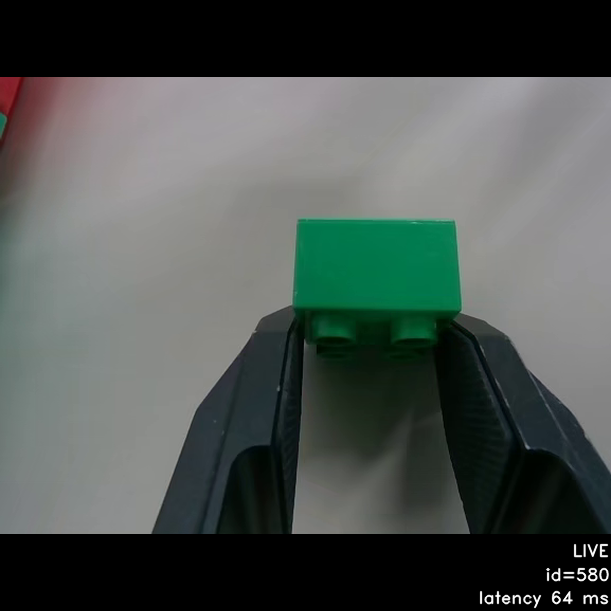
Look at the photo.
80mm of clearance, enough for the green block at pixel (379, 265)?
yes
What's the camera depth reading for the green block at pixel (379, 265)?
Along the camera's viewing axis, the green block at pixel (379, 265) is 84mm out.
